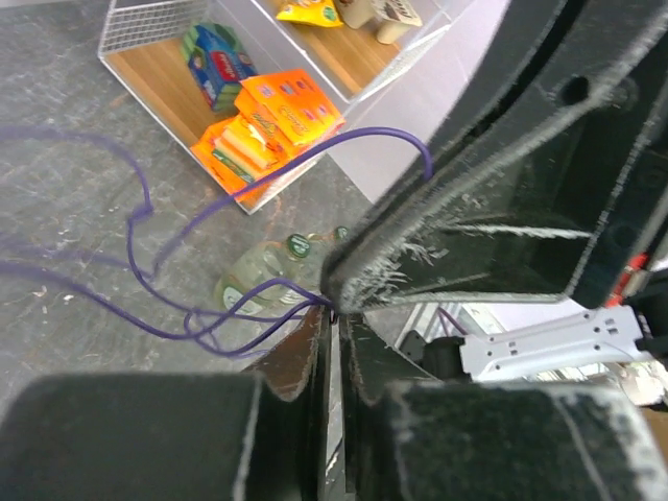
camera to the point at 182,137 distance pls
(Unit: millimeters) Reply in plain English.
About 586mm.
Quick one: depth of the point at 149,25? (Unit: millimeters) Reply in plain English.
Close to 578mm.
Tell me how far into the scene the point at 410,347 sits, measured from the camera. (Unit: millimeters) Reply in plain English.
Roughly 678mm.
